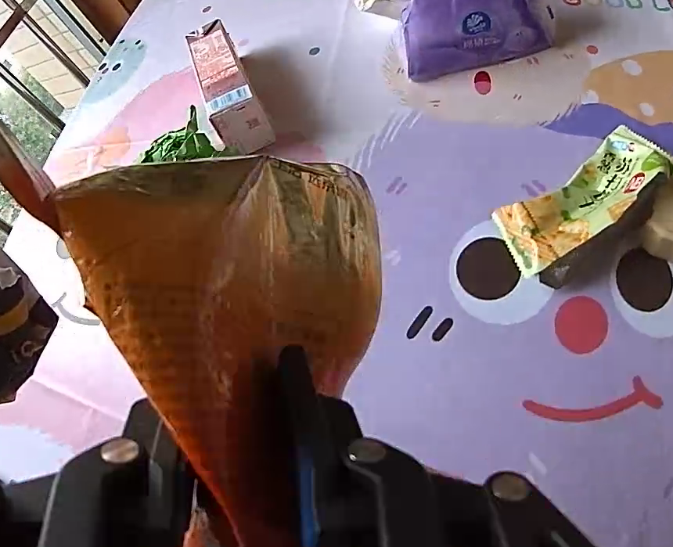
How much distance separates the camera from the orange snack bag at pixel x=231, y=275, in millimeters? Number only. 98
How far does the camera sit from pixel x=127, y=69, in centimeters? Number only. 49.3
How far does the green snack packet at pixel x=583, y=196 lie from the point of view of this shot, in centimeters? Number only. 26.2
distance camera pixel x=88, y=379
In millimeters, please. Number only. 323
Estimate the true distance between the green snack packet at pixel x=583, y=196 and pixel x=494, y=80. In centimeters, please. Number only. 12.3
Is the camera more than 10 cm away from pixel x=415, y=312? yes
